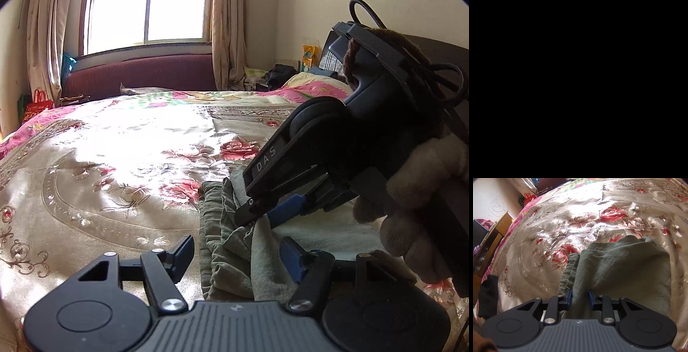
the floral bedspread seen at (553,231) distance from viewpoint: 34.0 centimeters
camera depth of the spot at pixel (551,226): 36.3 centimeters
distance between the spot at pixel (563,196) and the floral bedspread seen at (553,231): 40.9 centimeters
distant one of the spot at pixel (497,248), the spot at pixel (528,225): the spot at pixel (497,248)
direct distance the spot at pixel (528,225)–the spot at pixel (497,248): 47.2 centimeters
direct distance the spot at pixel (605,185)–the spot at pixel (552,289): 62.3 centimeters
